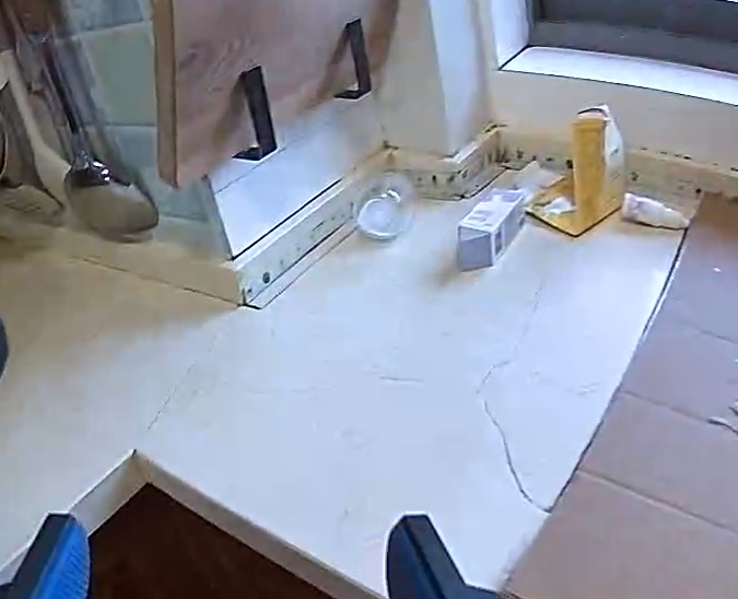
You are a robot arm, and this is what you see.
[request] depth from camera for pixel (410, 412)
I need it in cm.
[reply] 48.1 cm
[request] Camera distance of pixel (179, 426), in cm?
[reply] 49.7 cm
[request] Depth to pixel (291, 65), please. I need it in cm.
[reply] 54.7 cm
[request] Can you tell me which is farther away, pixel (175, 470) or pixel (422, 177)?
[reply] pixel (422, 177)
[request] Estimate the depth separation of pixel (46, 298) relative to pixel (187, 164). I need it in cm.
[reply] 19.2 cm
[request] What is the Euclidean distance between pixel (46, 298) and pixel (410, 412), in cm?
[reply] 45.6 cm
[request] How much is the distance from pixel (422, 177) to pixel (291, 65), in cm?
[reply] 24.8 cm
